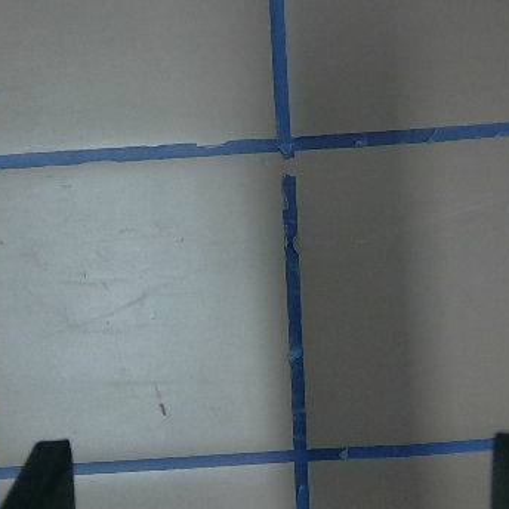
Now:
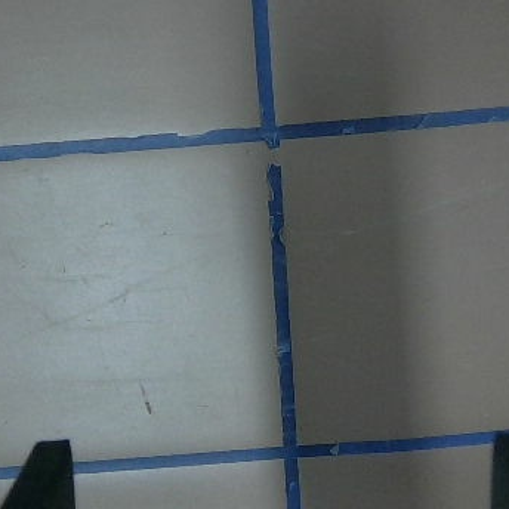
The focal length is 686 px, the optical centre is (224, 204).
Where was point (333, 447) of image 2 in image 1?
[342, 451]
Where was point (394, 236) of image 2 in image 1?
[404, 245]
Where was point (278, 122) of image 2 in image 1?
[293, 133]
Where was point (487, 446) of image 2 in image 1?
[490, 450]
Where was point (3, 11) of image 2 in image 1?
[32, 24]
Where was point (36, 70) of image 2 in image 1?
[62, 80]
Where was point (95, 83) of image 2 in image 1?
[118, 94]
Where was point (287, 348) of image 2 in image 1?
[299, 353]
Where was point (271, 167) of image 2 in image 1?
[286, 177]
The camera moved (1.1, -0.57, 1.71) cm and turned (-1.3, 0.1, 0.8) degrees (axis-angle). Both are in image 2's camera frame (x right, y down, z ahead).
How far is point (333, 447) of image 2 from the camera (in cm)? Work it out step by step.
In image 1: (342, 451)
Lens distortion: small
With the camera's turn undone = (342, 451) rotated by (1.3, -0.1, -0.8) degrees = (343, 432)
Parallax in y = 432 − 447 = -15 px
Pixels from centre = 432 − 204 = 228 px
Depth = (focal length × move down − pixels from centre × move ahead) ÷ parallax = (686 × (-0.57) − 228 × 1.71) ÷ (-15) = (-391.02 − 389.88) ÷ (-15) = -780.9 ÷ (-15) = 52.1 cm
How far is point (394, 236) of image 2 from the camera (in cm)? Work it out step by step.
In image 1: (404, 245)
Lens distortion: small
With the camera's turn undone = (404, 245) rotated by (1.3, -0.1, -0.8) degrees = (403, 227)
Parallax in x = 403 − 394 = 9 px, too small to triangulate
Depth by eye ≈ 48.0 cm
